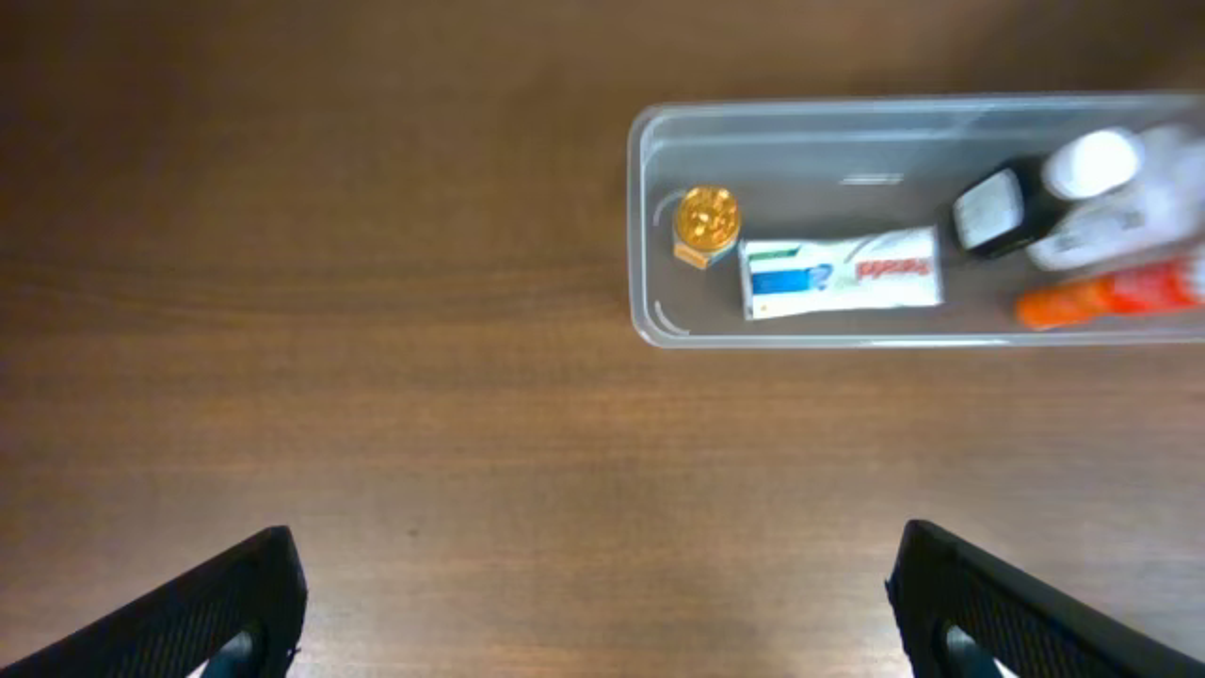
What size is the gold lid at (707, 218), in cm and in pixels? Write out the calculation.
Real span ≈ 4.0 cm
Edge pixels: (707, 187), (707, 251)
Apparent span = 251 - 187 = 64 px
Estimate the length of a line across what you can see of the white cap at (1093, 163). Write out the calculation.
Real span ≈ 3.0 cm
Edge pixels: (1082, 138), (1105, 190)
Apparent span = sqrt((1105 - 1082)^2 + (190 - 138)^2) = 57 px
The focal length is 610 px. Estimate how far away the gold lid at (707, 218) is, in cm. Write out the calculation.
Distance from the camera = focal length * real span / apparent span = 610 * 4.0 / 64 = 38.1 cm
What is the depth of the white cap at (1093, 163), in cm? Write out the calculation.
Distance from the camera = focal length * real span / apparent span = 610 * 3.0 / 57 = 32.1 cm
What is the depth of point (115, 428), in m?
0.428
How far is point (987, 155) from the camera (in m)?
0.385
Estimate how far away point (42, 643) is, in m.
0.416
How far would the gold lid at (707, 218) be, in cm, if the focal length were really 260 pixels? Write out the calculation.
Distance from the camera = focal length * real span / apparent span = 260 * 4.0 / 64 = 16.2 cm
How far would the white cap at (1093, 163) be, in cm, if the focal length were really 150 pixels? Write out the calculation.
Distance from the camera = focal length * real span / apparent span = 150 * 3.0 / 57 = 7.9 cm
